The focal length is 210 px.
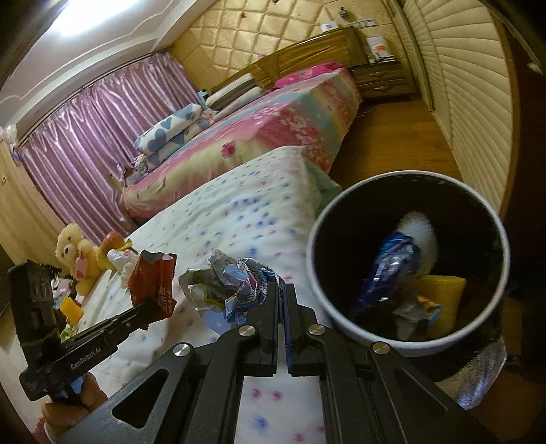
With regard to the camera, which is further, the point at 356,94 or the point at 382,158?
the point at 356,94

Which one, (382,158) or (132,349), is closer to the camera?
(132,349)

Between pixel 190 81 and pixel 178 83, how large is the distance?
0.238 meters

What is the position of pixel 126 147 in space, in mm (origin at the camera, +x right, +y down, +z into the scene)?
(-1876, -1094, 1962)

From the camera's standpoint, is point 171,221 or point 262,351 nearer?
point 262,351

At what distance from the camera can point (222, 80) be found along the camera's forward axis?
2432 millimetres

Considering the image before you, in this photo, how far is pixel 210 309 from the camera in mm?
120

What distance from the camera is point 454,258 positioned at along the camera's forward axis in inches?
7.49

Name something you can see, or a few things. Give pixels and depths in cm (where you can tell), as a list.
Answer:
- trash bin (406, 345): 10.2 cm
- blue wrapper (389, 270): 18.9 cm
- teddy bear (76, 256)
- crumpled white-and-blue wrapper (228, 290): 12.6 cm

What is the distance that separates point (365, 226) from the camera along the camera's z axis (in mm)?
241

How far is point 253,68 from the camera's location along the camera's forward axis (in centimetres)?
202.3

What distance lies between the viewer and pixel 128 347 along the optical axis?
0.198 m

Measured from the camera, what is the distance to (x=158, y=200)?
1.127 metres

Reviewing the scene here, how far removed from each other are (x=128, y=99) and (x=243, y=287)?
3.170 metres

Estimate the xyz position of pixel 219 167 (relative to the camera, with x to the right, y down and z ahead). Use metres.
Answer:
(-0.205, -0.239, 0.703)

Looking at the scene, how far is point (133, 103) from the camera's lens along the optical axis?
6.250 ft

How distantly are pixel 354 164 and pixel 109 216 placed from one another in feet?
8.334

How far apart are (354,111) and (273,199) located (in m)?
1.537
